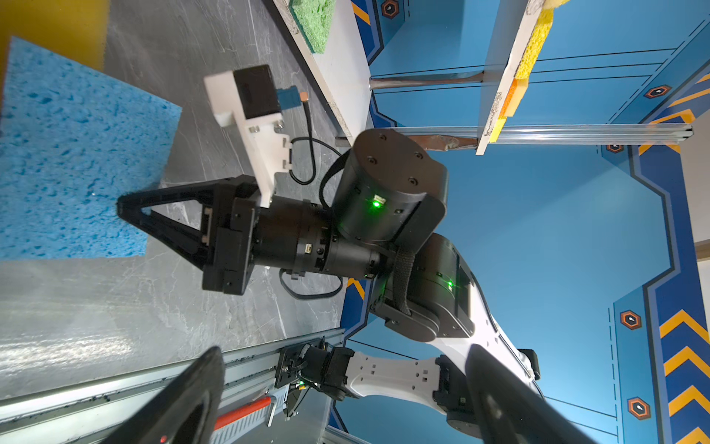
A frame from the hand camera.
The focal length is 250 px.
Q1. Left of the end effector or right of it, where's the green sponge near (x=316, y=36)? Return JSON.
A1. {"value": "left"}

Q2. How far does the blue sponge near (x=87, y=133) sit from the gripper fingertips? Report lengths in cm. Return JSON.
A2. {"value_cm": 20.2}

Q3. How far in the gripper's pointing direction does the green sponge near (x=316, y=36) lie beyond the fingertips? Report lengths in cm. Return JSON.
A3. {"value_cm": 35.7}

